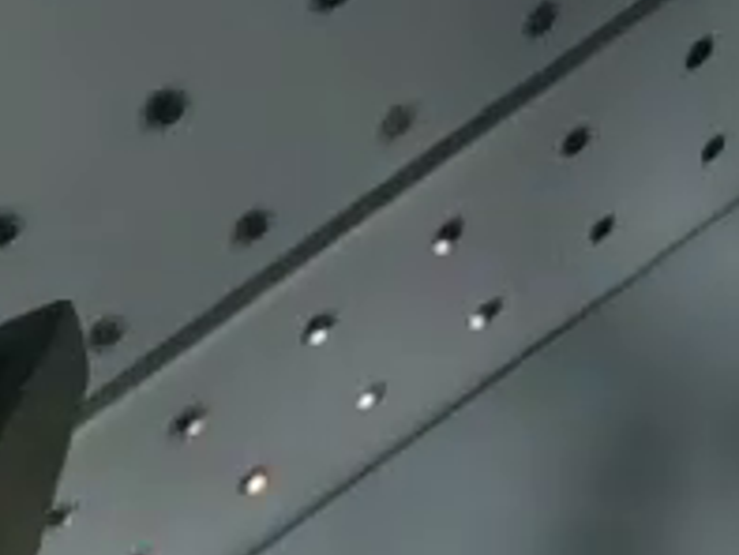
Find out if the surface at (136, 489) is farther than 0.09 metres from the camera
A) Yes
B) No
A
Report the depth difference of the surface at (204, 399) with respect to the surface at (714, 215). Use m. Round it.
-0.04 metres
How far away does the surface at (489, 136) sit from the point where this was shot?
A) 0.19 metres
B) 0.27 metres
A
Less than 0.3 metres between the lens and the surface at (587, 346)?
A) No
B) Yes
B
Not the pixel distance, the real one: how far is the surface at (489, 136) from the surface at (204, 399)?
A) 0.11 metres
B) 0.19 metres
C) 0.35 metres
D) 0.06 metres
D
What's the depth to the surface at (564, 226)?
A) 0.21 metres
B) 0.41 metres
A
